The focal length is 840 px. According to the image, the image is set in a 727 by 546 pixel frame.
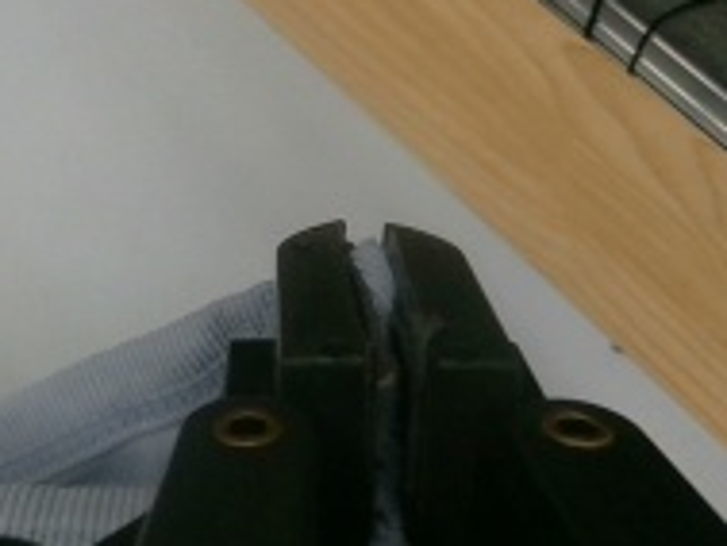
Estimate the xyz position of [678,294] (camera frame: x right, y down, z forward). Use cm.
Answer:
(9.6, 0.6, 26.9)

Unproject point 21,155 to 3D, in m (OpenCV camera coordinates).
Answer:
(-0.097, -0.033, 0.227)

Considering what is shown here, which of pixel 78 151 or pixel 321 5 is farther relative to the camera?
pixel 321 5

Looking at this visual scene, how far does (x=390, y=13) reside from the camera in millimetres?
299

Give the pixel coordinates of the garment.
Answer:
(44, 467)

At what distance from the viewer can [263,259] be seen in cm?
22.7

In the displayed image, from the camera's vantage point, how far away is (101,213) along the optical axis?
0.22m

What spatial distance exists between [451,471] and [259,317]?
0.09 m

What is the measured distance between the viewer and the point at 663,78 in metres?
1.17

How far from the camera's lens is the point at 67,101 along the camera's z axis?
0.24 m

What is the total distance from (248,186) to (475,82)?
10.0cm

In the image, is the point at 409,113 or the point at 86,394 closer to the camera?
the point at 86,394

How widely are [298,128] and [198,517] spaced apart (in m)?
0.20

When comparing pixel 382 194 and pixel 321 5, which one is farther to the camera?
pixel 321 5

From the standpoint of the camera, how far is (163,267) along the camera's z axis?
22.1 cm

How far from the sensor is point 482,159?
0.28 m

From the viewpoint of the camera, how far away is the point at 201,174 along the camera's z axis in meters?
0.23

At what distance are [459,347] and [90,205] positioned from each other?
16.7 centimetres
